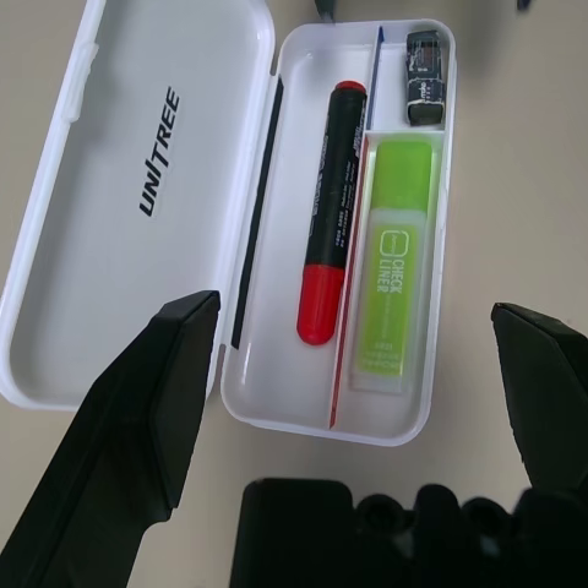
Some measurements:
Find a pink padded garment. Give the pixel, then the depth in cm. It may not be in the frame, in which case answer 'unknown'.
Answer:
unknown
Tell me how long the tiny dark grey block is, end to end. (Unit: cm)
It may not be in the frame, in which case answer 'unknown'.
Answer:
4.6 cm
Where in the image can you see a light-green stick? It may not be in the frame, in which case answer 'unknown'.
Answer:
(x=396, y=262)
